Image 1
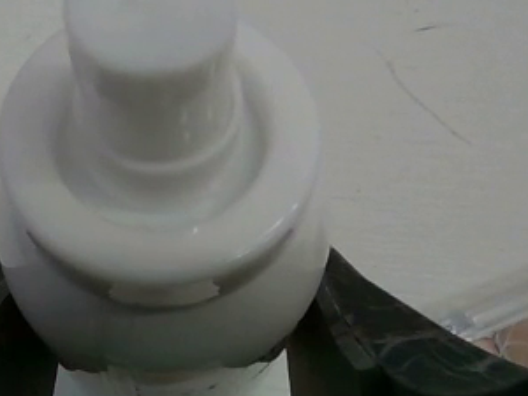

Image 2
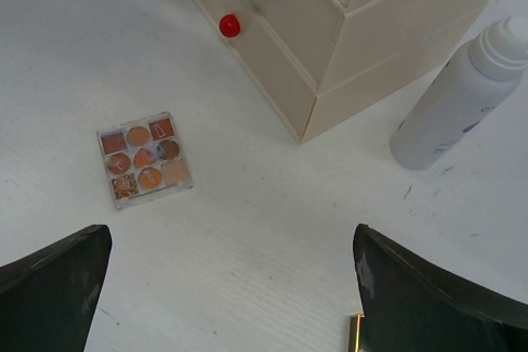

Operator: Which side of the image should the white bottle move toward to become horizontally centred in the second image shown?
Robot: left
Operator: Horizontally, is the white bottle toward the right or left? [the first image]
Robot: left
